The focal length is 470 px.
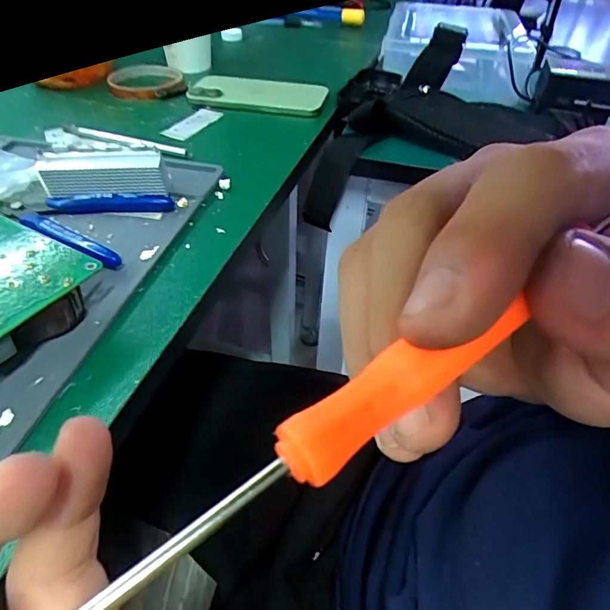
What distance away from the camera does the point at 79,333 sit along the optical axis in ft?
0.86

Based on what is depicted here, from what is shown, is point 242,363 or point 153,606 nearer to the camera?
point 242,363

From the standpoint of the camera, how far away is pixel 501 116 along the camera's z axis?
1.755ft

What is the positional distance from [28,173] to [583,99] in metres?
0.54

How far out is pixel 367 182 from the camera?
0.49 m

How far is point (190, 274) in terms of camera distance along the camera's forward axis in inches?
11.93

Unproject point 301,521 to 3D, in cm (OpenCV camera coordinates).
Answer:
(-0.3, 18.2, 39.8)

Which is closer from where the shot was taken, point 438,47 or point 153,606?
point 438,47

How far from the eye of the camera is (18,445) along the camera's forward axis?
0.690 feet

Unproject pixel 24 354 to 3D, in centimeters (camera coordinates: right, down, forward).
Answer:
(-14.6, 2.6, 24.7)

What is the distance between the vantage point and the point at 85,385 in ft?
0.78

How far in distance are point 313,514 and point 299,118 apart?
381 millimetres

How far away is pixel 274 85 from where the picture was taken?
0.56m

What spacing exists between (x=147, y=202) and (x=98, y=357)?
14.0 cm

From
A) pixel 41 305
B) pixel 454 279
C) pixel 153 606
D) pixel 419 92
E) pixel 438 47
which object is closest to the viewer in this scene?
pixel 454 279

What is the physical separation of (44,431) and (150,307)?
8.8 cm

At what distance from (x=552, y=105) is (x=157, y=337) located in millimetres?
497

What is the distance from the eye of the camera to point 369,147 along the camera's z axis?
45.2 cm

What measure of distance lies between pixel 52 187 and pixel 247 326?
0.67 metres

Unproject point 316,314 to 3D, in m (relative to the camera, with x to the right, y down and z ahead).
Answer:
(0.028, 0.023, 1.197)

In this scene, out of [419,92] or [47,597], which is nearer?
[47,597]

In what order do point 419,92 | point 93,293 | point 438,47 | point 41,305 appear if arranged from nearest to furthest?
point 41,305 < point 93,293 < point 419,92 < point 438,47

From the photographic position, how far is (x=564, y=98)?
0.52 m
